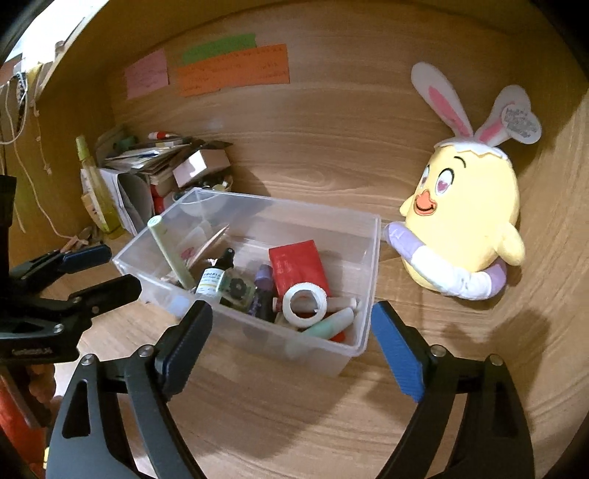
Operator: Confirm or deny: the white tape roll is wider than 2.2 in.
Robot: Nope
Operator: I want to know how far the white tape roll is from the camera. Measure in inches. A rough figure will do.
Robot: About 8 in
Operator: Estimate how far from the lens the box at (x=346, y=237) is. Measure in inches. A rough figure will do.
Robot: About 11 in
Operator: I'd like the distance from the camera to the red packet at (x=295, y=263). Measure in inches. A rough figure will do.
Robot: About 10 in
